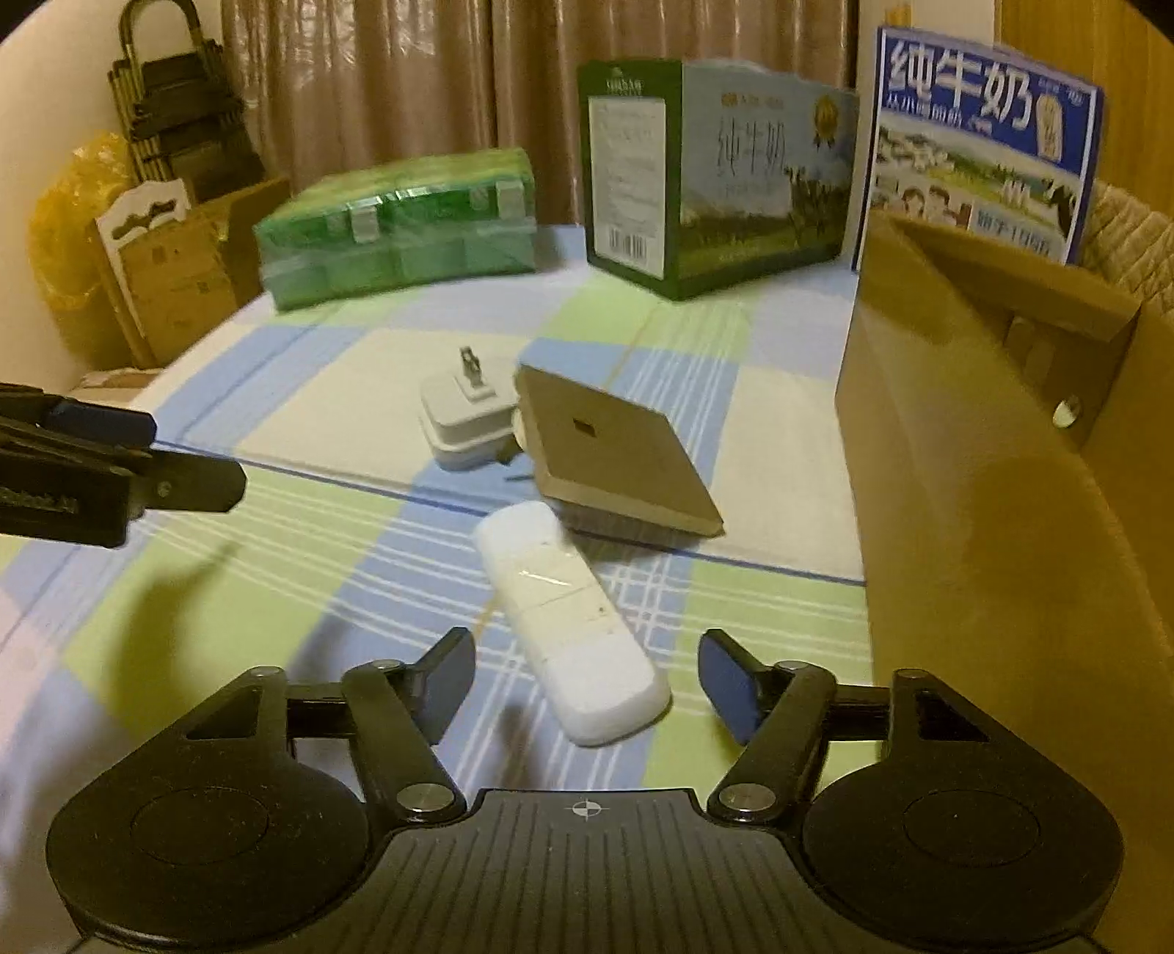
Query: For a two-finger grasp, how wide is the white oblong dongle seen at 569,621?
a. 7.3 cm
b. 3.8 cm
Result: b.
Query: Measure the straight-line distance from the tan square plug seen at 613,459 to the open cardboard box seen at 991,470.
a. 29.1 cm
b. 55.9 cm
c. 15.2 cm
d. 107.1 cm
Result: c.
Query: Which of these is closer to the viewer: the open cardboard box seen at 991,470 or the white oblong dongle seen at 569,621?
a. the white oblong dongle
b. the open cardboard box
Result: b.
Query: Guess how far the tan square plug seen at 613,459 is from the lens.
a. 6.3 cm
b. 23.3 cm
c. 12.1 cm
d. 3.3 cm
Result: b.
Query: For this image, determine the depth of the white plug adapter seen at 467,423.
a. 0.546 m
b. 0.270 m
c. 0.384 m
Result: b.
